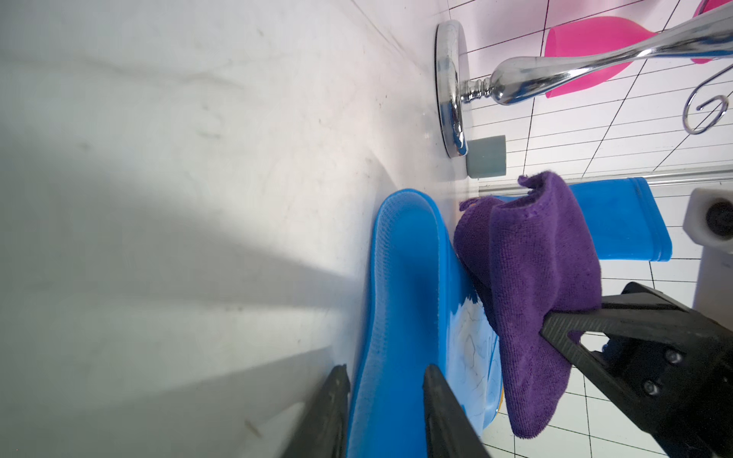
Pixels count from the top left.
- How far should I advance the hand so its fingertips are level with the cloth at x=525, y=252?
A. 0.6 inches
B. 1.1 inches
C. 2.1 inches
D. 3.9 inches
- C
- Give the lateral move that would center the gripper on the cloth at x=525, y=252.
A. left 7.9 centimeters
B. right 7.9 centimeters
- B
